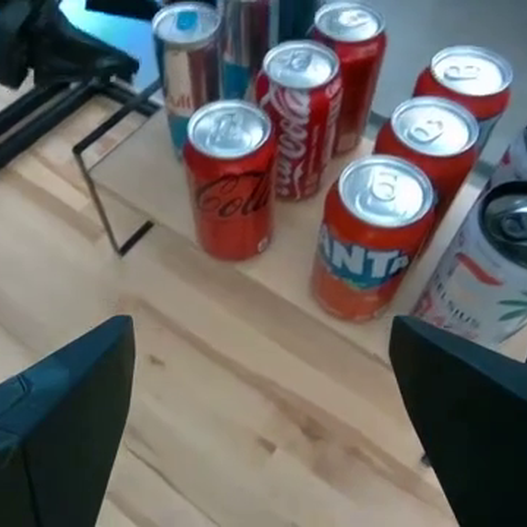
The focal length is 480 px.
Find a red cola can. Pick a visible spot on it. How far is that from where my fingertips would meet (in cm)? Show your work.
Where the fingertips would meet: pixel (278, 343), depth ~ 10.9 cm
Red cola can: pixel (464, 75), depth ~ 33.3 cm
Ahead = object depth - fingertip depth = 33.3 - 10.9 = 22.4 cm
Right of the fingertips ~ 15.3 cm
Down from the fingertips ~ -14.9 cm
Straight-line distance = sqrt(ahead**2 + right**2 + down**2) = sqrt(22.4**2 + 15.3**2 + (-14.9)**2) = 30.9 cm
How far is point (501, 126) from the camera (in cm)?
180.7
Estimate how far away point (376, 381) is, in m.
0.49
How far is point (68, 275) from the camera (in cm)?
57.6
